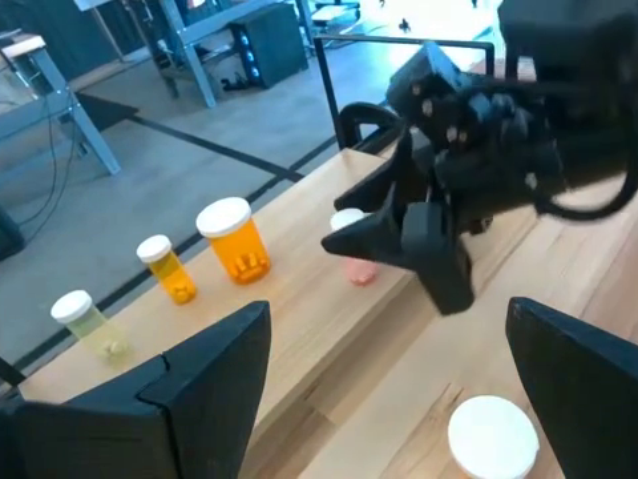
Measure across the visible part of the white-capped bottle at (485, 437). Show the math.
Actual span ≈ 4.5 cm
Endpoints: (448, 437), (537, 437)
Span in pixels = 537 − 448 = 89 px
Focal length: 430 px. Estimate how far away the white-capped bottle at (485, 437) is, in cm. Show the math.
Depth = focal length × actual span ÷ span in pixels = 430 × 4.5 ÷ 89 = 21.7 cm
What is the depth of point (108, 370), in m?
0.34
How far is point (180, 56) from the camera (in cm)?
337.2
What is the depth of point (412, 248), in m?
0.21
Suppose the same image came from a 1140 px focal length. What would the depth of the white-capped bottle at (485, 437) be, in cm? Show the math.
Depth = focal length × actual span ÷ span in pixels = 1140 × 4.5 ÷ 89 = 57.6 cm
